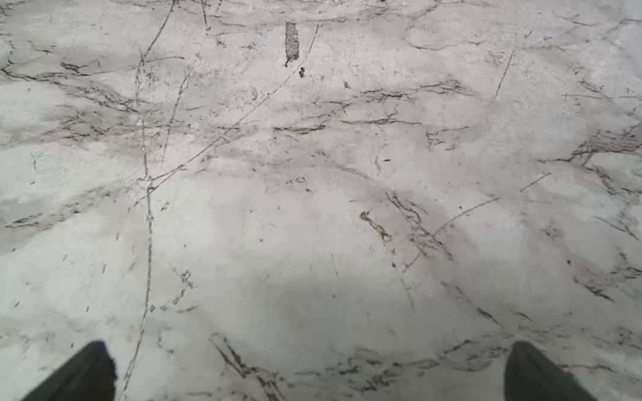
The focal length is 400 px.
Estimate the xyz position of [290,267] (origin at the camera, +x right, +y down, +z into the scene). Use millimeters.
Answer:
(-14, 27, 189)

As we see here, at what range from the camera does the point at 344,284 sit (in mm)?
186

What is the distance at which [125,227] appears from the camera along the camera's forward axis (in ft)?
0.636

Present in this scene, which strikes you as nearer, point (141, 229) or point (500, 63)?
point (141, 229)

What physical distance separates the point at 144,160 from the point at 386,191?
13.0 centimetres

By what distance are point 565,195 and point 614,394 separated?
3.41 inches

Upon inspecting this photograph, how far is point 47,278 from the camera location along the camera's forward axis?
7.07 inches

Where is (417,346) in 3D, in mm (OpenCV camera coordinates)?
(39, 54, 175)

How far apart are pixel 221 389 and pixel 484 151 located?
0.172 m

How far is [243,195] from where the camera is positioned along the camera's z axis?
206mm

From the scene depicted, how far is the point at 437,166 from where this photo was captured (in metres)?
0.220

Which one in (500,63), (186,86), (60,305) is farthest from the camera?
(500,63)

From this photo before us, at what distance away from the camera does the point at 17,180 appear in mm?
204

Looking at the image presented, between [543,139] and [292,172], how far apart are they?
0.484ft

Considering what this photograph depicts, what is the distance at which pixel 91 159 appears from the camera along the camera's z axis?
8.35 inches

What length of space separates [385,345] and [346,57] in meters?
0.171

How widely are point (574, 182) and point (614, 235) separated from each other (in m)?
0.031

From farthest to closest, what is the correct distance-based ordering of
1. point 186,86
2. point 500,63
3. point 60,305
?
point 500,63, point 186,86, point 60,305

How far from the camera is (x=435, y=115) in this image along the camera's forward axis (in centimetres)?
23.9

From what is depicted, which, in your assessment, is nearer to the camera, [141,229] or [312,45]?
[141,229]

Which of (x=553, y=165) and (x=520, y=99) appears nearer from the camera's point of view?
(x=553, y=165)

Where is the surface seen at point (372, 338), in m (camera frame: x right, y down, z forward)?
(0.021, 0.052, 0.175)

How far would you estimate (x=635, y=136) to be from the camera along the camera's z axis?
0.782ft
